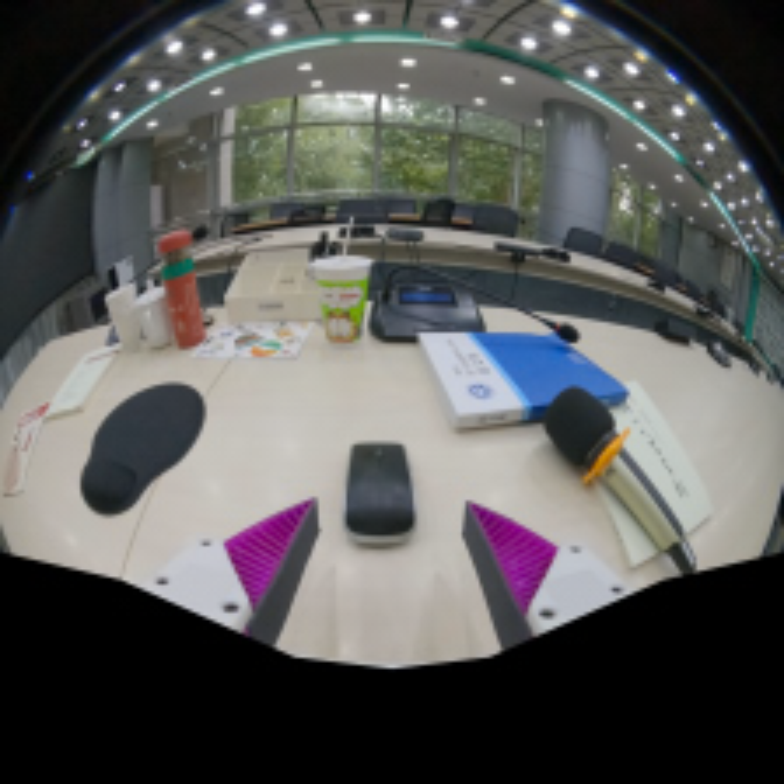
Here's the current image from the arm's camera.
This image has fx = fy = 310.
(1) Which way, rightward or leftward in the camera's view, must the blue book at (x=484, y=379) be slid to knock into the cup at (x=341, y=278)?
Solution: leftward
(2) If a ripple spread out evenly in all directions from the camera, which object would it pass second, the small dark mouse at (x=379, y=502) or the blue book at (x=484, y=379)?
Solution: the blue book
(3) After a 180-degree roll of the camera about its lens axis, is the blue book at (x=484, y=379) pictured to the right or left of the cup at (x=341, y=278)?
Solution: left
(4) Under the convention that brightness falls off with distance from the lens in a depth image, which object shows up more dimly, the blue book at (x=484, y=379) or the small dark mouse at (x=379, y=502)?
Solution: the blue book
